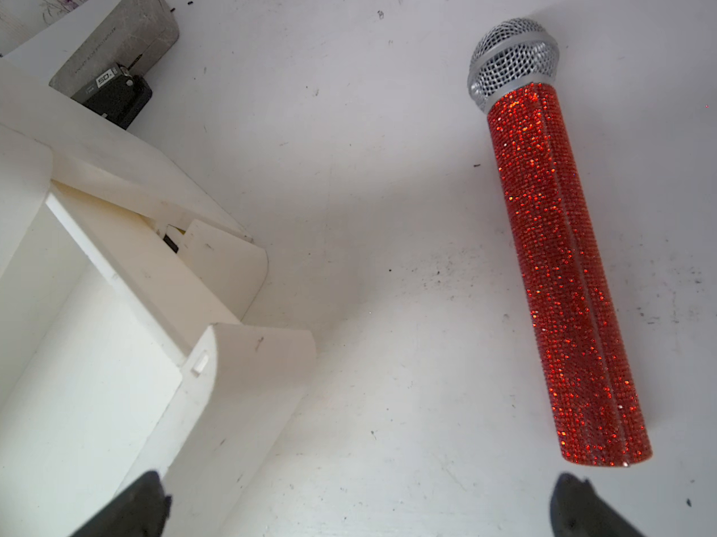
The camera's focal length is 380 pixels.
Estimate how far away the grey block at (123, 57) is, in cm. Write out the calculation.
Physical span ≈ 6.8 cm
Edge pixels: (94, 30), (143, 75)
Span in the image = √((143 − 94)² + (75 − 30)²) = 67 px
Depth = focal length × physical span ÷ span in the image = 380 × 6.8 ÷ 67 = 38.6 cm
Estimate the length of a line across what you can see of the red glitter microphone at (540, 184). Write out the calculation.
Physical span ≈ 22.4 cm
Edge pixels: (503, 23), (605, 465)
Span in the image = √((605 − 503)² + (465 − 23)²) = 454 px
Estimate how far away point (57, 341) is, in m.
0.244
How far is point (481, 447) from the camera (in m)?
0.226
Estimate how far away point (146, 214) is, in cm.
23.1
